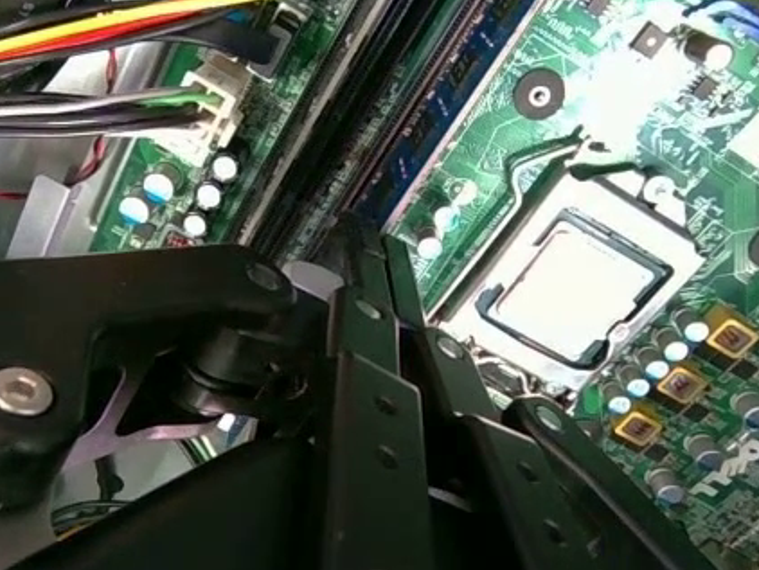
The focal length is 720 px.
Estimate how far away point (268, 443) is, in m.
0.090
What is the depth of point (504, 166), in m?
0.178
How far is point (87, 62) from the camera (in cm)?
18.5
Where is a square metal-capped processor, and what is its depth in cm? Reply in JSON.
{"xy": [587, 261], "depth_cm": 18.4}
